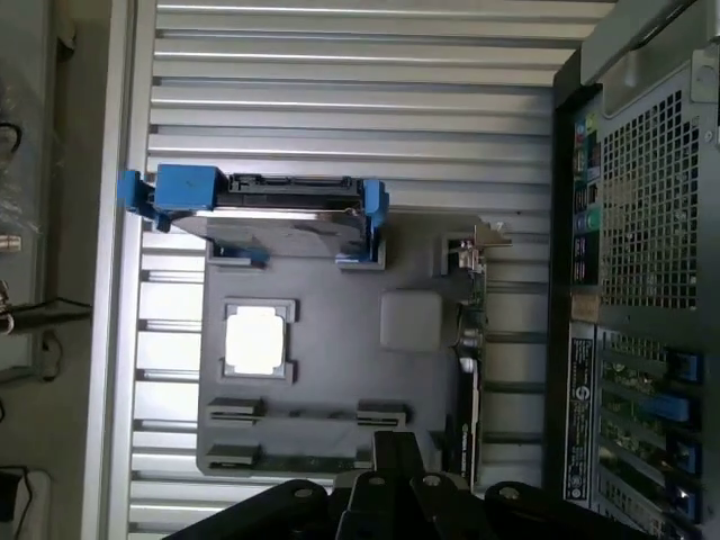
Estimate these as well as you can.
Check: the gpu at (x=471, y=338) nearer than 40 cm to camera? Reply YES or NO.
YES.
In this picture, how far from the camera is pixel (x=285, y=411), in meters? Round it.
Roughly 0.33 m.
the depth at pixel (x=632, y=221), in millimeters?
Roughly 256 mm.
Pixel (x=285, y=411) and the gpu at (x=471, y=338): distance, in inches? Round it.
Roughly 6 in.
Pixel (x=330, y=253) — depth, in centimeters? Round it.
Roughly 31 cm.
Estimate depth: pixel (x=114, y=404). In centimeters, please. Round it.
Roughly 35 cm.
